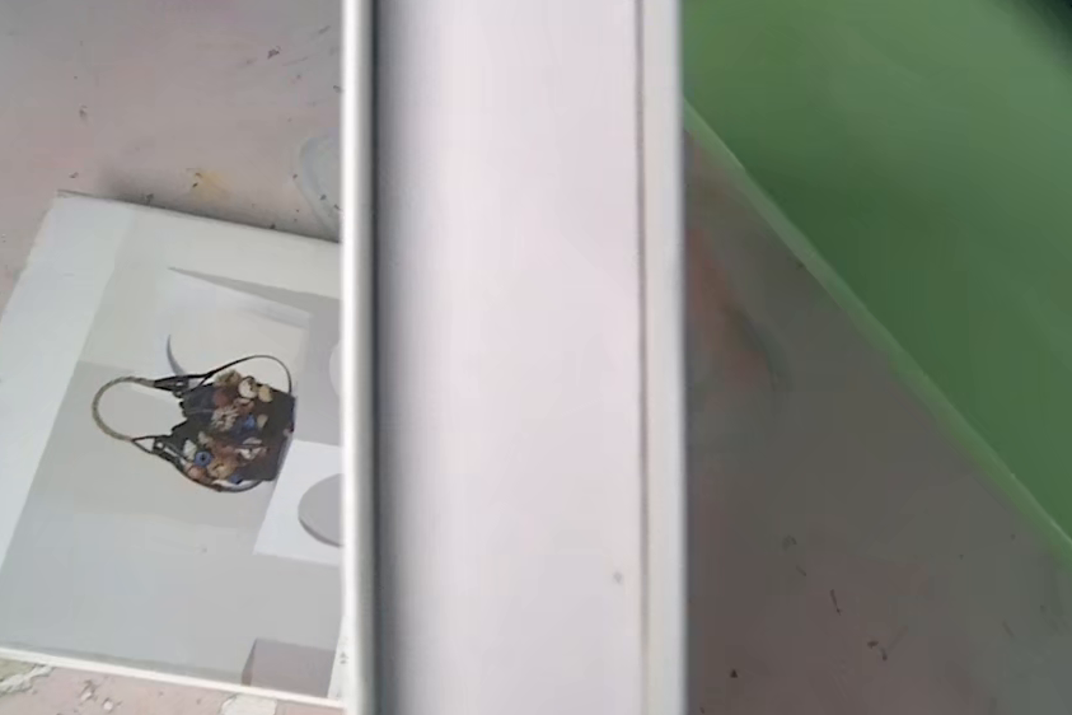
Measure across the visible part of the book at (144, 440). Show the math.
True span ≈ 17.0 cm
Edge pixels: (107, 669), (182, 215)
Apparent span = √((182 - 107)² + (669 - 215)²) = 460 px
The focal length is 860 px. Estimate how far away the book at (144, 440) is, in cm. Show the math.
Distance = focal length · true span / apparent span = 860 · 17.0 / 460 = 31.8 cm
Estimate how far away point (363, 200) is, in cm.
6.9
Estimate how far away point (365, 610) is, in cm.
6.4
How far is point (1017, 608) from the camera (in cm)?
40.4
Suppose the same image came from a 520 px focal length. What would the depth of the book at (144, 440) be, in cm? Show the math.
Distance = focal length · true span / apparent span = 520 · 17.0 / 460 = 19.2 cm
